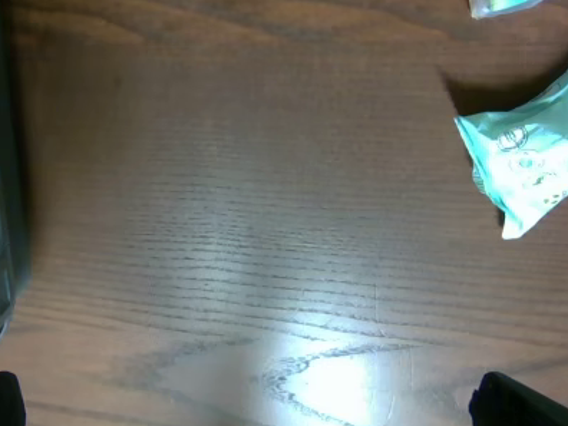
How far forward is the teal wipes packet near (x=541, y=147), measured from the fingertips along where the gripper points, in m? Roughly 0.141 m.
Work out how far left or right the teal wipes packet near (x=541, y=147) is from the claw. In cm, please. Looks like 13.9 cm to the right.
